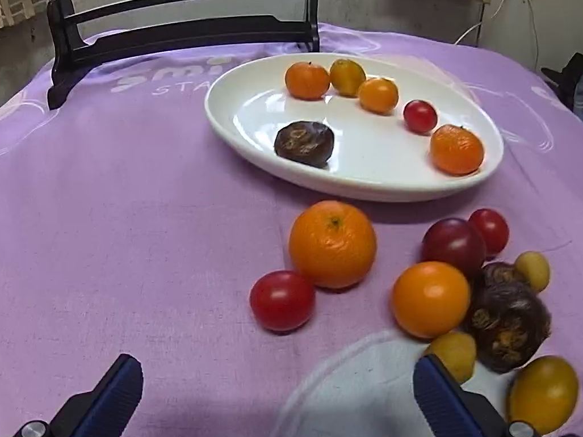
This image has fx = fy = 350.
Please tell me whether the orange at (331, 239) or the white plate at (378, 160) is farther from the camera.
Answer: The white plate.
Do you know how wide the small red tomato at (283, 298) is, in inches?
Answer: 1.2 inches.
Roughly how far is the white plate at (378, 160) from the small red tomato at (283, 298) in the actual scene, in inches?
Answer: 6.1 inches.
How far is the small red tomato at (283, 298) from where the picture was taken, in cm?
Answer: 15.5 centimeters.
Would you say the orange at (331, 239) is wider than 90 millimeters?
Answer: No.
